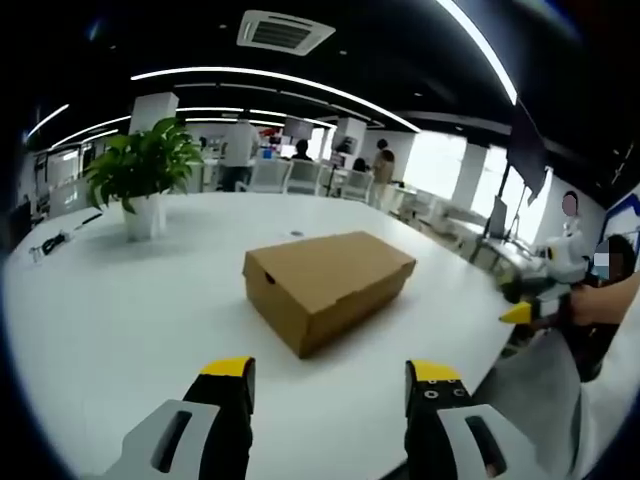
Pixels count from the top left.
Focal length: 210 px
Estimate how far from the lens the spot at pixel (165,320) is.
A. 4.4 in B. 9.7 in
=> B
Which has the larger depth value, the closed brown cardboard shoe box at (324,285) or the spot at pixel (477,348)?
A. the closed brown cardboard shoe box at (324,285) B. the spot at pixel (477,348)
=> B
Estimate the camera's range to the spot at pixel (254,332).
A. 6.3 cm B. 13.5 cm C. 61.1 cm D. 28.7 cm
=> D
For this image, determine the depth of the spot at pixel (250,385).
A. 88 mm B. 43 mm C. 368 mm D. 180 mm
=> A
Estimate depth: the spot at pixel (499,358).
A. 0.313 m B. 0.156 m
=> A
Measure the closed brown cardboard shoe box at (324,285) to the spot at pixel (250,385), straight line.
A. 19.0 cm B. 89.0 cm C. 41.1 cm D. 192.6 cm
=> A
